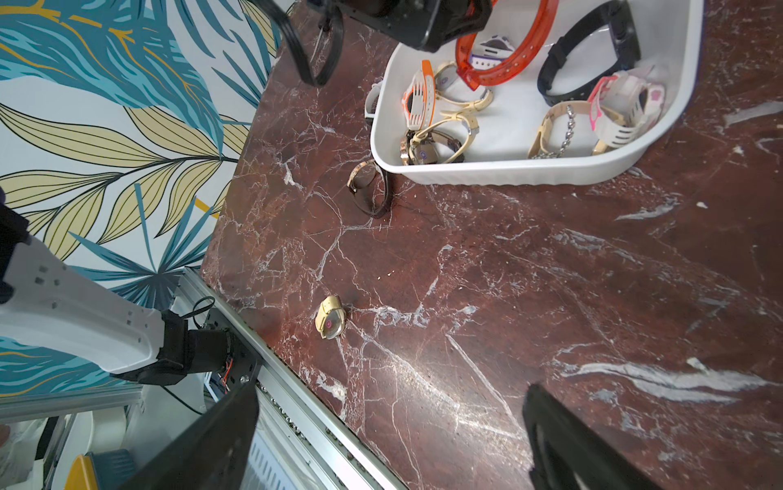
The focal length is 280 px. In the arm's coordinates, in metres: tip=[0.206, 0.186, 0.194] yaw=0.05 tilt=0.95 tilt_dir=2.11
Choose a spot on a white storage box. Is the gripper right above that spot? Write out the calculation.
White storage box: at (667, 21)
Spot straight below the gripper: (502, 366)
Error right in the picture ≈ 0.152 m
Error up in the picture ≈ 0.226 m
Picture right, in the arm's axes = (cos(yaw), sin(yaw)) = (cos(0.05), sin(0.05)) = (0.999, 0.050)
Picture up, in the arm's axes = (-sin(yaw), cos(yaw)) = (-0.050, 0.999)
Move = error right × picture right + error up × picture up = 0.152 × (0.999, 0.050) + 0.226 × (-0.050, 0.999) = (0.141, 0.233) m
Target = tip + move = (0.206, 0.186) + (0.141, 0.233) = (0.347, 0.419) m
Length of the move = √(0.141² + 0.233²) = 0.272 m
Lined up (within 0.02 m)? 0.272 ≥ 0.02, so no
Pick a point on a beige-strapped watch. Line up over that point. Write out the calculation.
Beige-strapped watch: at (580, 106)
Spot straight below the gripper: (502, 366)
Error right in the picture ≈ 0.094 m
Error up in the picture ≈ 0.198 m
Picture right, in the arm's axes = (cos(yaw), sin(yaw)) = (cos(0.05), sin(0.05)) = (0.999, 0.050)
Picture up, in the arm's axes = (-sin(yaw), cos(yaw)) = (-0.050, 0.999)
Move = error right × picture right + error up × picture up = 0.094 × (0.999, 0.050) + 0.198 × (-0.050, 0.999) = (0.084, 0.203) m
Target = tip + move = (0.206, 0.186) + (0.084, 0.203) = (0.290, 0.389) m
Length of the move = √(0.084² + 0.203²) = 0.220 m
Lined up before moving (within 0.02 m)? 0.220 ≥ 0.02, so no
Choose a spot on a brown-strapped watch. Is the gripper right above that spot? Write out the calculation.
Brown-strapped watch: at (365, 205)
Spot straight below the gripper: (502, 366)
Error right in the picture ≈ -0.153 m
Error up in the picture ≈ 0.184 m
Picture right, in the arm's axes = (cos(yaw), sin(yaw)) = (cos(0.05), sin(0.05)) = (0.999, 0.050)
Picture up, in the arm's axes = (-sin(yaw), cos(yaw)) = (-0.050, 0.999)
Move = error right × picture right + error up × picture up = -0.153 × (0.999, 0.050) + 0.184 × (-0.050, 0.999) = (-0.162, 0.176) m
Target = tip + move = (0.206, 0.186) + (-0.162, 0.176) = (0.044, 0.362) m
Length of the move = √((-0.162)² + 0.176²) = 0.239 m
Lined up (within 0.02 m)? 0.239 ≥ 0.02, so no
